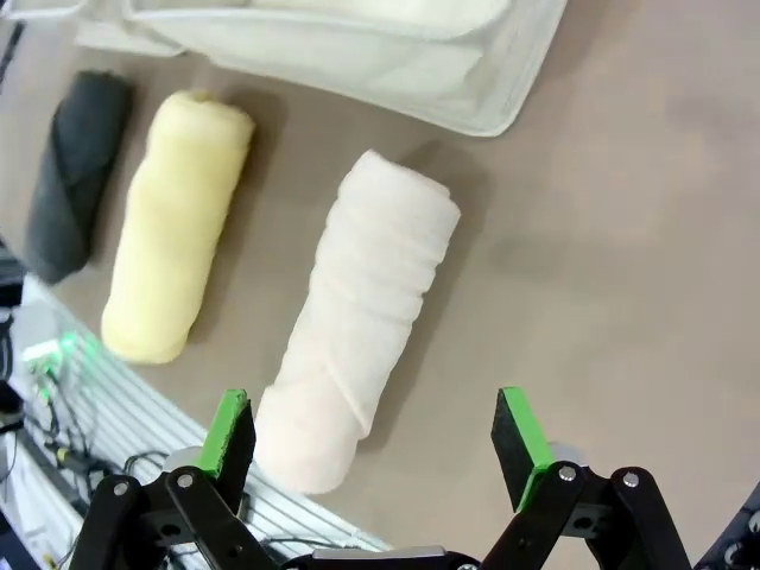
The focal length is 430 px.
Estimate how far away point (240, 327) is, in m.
0.35
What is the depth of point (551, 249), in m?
0.27
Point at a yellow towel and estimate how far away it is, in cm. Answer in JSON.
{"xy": [179, 227], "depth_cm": 29.4}
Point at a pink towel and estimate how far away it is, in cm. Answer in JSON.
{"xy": [362, 314], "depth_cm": 24.5}
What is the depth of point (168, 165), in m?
0.28
